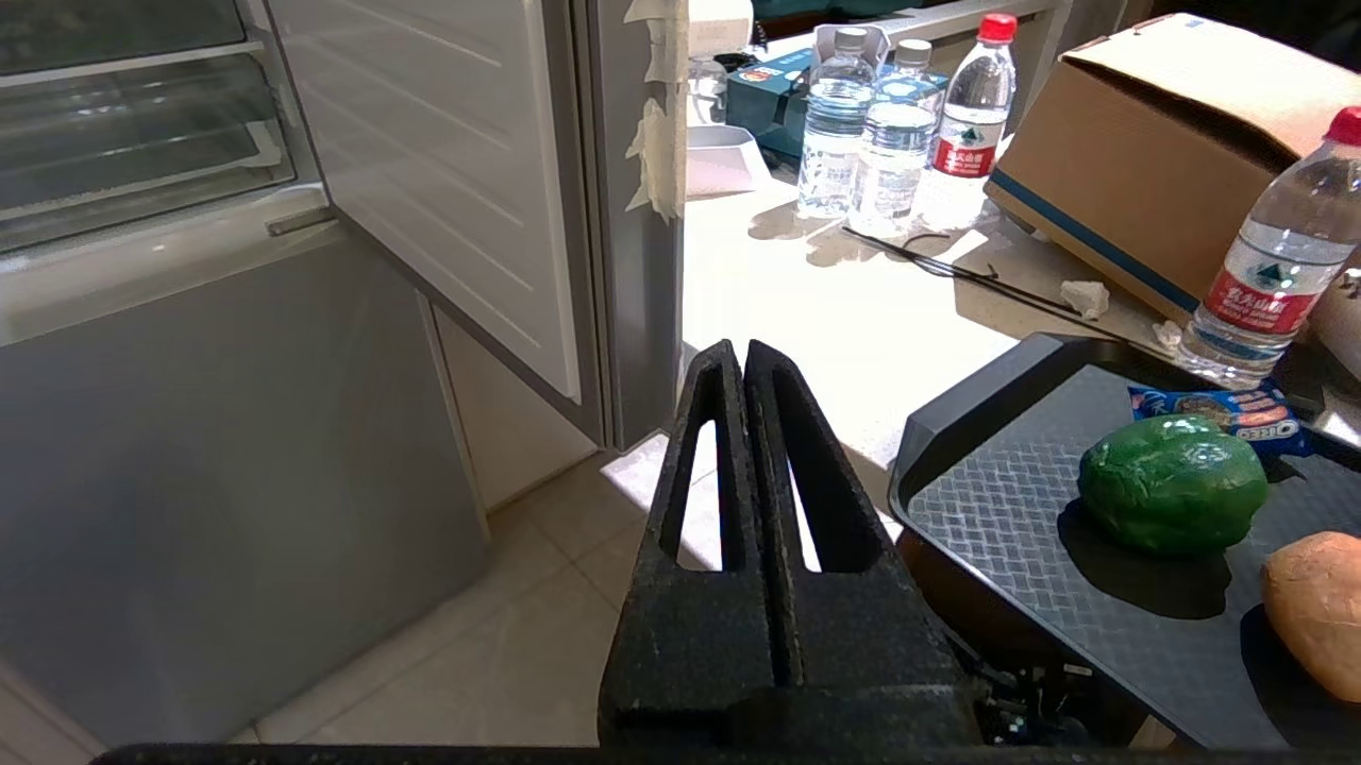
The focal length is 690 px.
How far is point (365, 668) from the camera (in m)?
1.236
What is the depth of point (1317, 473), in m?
0.481
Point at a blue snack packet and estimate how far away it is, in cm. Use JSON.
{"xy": [1212, 408], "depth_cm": 47.9}
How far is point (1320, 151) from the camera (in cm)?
46.9
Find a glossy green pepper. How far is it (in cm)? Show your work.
Location: (1171, 483)
Opposite edges: (1173, 414), (1173, 555)
Span in pixels = 555 - 414 = 141 px
True span ≈ 8.7 cm
Depth = focal length · true span / span in pixels = 690 · 8.7 / 141 = 42.6 cm
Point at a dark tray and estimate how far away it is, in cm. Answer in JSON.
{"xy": [988, 511], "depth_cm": 44.7}
